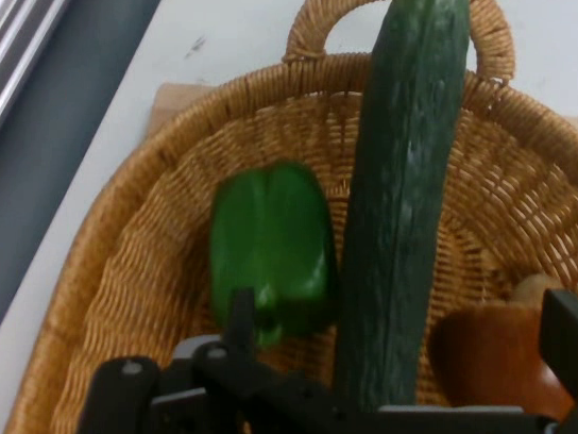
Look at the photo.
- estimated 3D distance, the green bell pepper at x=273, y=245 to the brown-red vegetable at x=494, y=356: 10.3 cm
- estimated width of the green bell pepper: 5.7 cm
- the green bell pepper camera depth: 28.8 cm
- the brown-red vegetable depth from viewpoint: 26.3 cm
